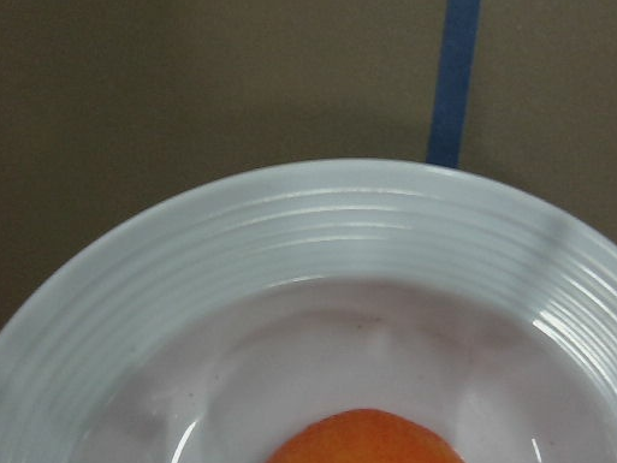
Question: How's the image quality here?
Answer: Dim, grainy and a bit soft

Question: What distance is the spot at 599,136 from the camera at?
Answer: 6.7in

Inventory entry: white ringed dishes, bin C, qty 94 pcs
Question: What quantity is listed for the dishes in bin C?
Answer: The entry lists 94 pcs.

Question: Of the two, the plate @ 297,227 and the spot at 25,54, which is closest to the camera?
Answer: The plate @ 297,227

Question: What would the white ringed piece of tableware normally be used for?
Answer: It's normally used for holding or serving food.

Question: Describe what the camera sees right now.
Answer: A white dish with raised concentric rings on its rim sits on a brownish surface and runs out of frame at the bottom. The top of a rounded orange-red item shows inside it at the bottom edge. A blue strip runs down the surface from the top of the frame and meets the rim.

